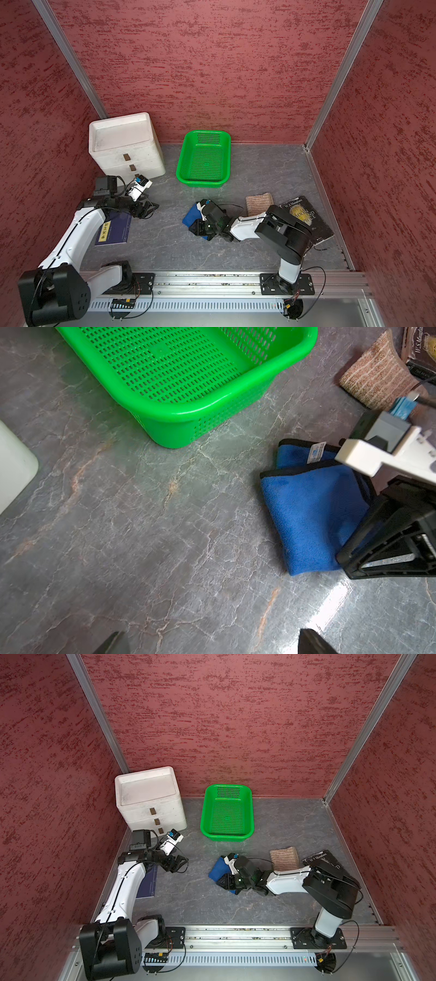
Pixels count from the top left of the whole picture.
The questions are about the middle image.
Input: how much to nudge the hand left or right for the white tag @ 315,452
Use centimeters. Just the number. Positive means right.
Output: +14.0
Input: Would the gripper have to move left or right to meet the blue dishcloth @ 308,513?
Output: right
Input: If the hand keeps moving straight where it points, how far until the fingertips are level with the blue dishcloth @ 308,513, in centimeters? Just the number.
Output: 17.7
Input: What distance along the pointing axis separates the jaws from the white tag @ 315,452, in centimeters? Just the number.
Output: 24.0
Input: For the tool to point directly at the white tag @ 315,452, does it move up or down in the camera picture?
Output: up
